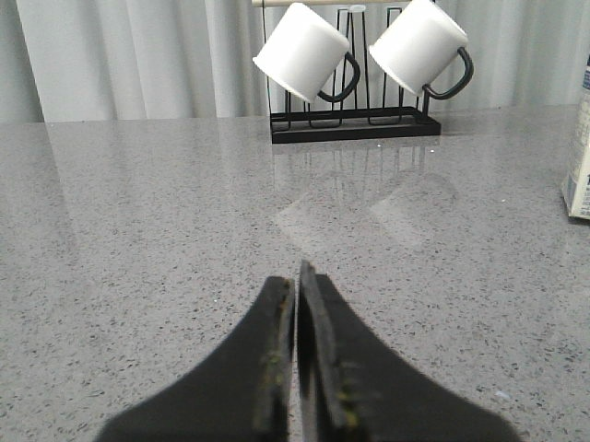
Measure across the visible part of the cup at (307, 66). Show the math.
True size ≈ 8.5 cm
Edges: (289, 90), (335, 29)
Size in pixels = √((335 - 289)² + (90 - 29)²) = 76 px
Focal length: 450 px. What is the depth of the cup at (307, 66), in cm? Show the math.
Distance from the camera = focal length · true size / size in pixels = 450 · 8.5 / 76 = 50.3 cm
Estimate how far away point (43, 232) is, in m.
0.37
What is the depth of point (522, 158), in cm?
50.1
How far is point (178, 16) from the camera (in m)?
0.72
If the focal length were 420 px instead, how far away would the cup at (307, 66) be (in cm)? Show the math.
Distance from the camera = focal length · true size / size in pixels = 420 · 8.5 / 76 = 47.0 cm
